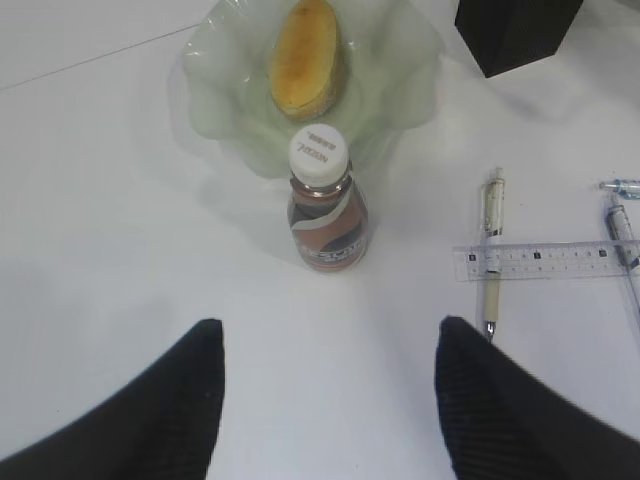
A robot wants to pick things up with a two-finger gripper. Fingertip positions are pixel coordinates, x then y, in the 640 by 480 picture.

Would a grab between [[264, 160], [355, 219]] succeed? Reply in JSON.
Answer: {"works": true}

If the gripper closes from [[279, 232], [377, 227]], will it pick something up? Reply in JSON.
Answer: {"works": false, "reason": "misses"}

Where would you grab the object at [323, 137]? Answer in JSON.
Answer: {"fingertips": [[274, 192], [369, 178]]}

